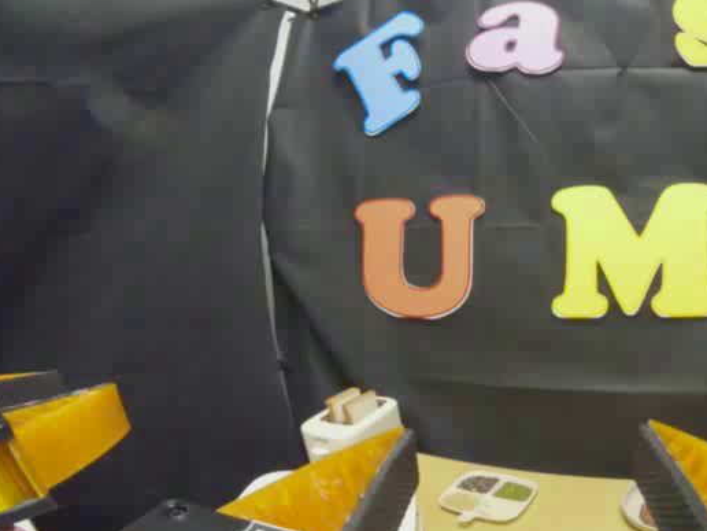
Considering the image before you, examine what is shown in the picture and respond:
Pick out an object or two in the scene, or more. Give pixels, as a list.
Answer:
- plate (635, 505)

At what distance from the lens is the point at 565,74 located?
811 mm

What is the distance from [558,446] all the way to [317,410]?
622 millimetres

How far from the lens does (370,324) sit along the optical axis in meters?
1.041

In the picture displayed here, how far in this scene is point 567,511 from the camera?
1.918 feet

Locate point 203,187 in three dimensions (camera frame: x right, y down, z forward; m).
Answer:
(-0.388, -0.208, 1.046)

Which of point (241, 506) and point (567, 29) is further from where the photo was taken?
point (567, 29)

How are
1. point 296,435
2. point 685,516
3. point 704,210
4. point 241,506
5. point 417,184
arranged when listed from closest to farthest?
point 685,516 < point 241,506 < point 704,210 < point 417,184 < point 296,435

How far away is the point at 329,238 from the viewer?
43.44 inches

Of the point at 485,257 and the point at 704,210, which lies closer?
the point at 704,210

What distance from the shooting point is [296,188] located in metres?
1.111

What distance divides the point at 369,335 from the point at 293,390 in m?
0.311

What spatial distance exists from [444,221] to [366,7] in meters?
0.765

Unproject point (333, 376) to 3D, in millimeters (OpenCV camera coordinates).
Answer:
(-65, 319, 1118)

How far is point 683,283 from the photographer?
668 mm

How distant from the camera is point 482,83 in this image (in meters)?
0.909

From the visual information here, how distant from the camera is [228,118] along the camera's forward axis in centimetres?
107.6

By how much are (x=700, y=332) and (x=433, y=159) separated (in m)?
0.717
